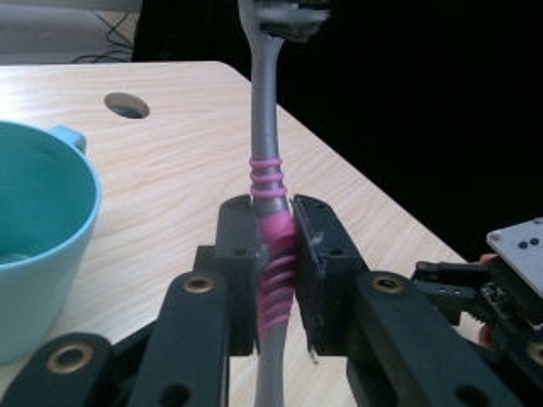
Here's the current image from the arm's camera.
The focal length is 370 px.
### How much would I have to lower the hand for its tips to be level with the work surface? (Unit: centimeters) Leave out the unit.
15.5

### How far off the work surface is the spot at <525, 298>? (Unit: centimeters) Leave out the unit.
11.3

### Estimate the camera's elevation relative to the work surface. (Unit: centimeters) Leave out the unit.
22.5

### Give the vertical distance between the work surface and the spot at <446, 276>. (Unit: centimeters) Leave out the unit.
7.4

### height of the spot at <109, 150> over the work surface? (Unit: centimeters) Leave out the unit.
0.0

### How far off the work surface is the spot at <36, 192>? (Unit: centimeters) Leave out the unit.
6.2

